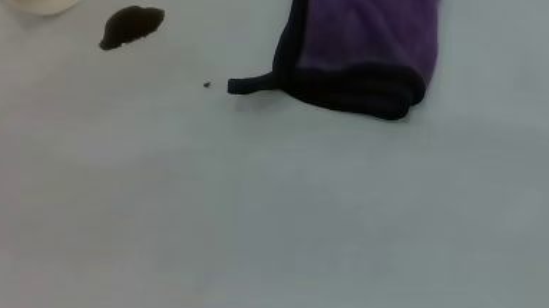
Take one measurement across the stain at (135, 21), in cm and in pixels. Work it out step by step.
Physical size ≈ 4.3 cm
Opposite edges: (104, 34), (162, 11)
Apparent size = sqrt((162 - 104)^2 + (34 - 11)^2) = 62 px
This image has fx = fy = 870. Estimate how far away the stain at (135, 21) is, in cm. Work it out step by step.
Depth = focal length * physical size / apparent size = 870 * 4.3 / 62 = 60.3 cm
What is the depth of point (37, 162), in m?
0.556
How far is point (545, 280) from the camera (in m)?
0.507
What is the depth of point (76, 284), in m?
0.513
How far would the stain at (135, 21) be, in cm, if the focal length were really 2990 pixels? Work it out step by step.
Depth = focal length * physical size / apparent size = 2990 * 4.3 / 62 = 207.4 cm
